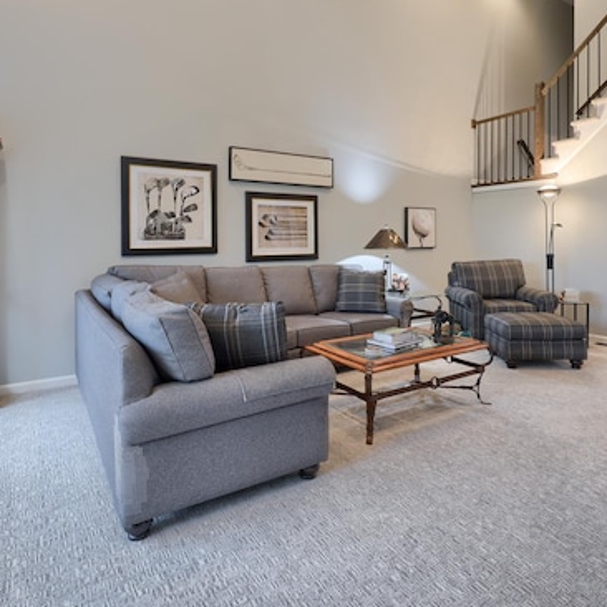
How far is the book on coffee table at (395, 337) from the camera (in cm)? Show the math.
Edges: (371, 339), (420, 339)
True span: about 32.3 cm
Apparent span = 420 - 371 = 49 px
Focal length: about 460 px
Distance from the camera = focal length * true span / apparent span = 460 * 32.3 / 49 = 303.2 cm
